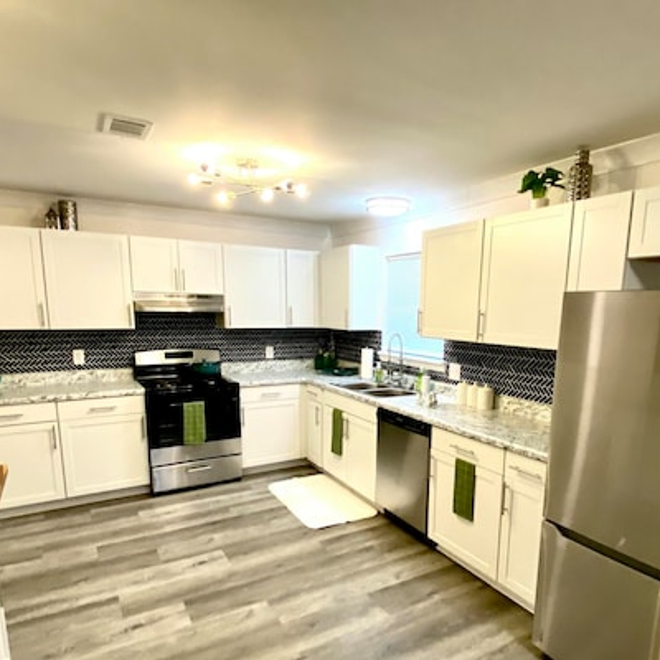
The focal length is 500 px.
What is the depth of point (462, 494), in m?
2.947
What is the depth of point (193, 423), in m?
4.180
